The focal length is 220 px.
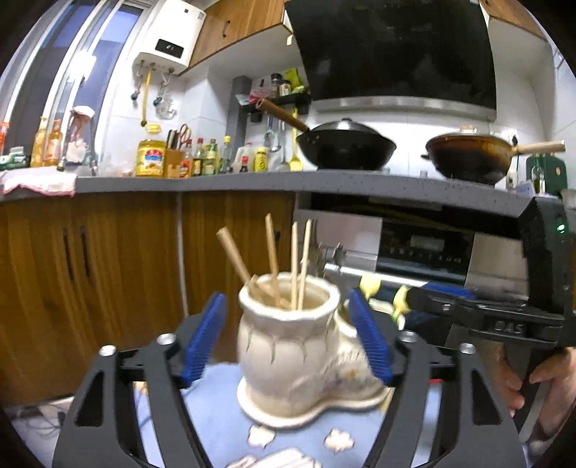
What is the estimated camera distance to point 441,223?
0.41 m

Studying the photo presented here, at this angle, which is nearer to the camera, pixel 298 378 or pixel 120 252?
pixel 298 378

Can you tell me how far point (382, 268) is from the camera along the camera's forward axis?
0.41 metres

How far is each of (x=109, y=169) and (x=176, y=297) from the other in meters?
0.71

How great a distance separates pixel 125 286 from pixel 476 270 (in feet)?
3.08

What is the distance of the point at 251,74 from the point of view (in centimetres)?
109.1

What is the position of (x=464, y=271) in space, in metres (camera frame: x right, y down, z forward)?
(0.337, 0.063, 0.321)

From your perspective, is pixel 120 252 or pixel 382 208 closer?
pixel 382 208

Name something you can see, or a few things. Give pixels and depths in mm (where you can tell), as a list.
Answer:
- two-pot ceramic holder [288, 346]: 151 mm
- wooden chopsticks [293, 263]

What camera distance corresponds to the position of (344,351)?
0.18 metres

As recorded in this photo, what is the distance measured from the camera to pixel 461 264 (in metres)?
0.33

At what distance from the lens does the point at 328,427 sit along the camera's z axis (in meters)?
0.17

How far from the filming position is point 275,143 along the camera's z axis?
43.31 inches

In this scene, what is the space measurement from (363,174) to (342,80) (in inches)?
28.54

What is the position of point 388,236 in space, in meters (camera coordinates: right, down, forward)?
(0.194, -0.003, 0.398)

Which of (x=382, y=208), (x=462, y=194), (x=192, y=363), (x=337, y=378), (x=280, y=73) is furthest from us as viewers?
(x=280, y=73)

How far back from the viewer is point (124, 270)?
1.869 ft

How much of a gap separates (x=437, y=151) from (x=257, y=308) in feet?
2.12
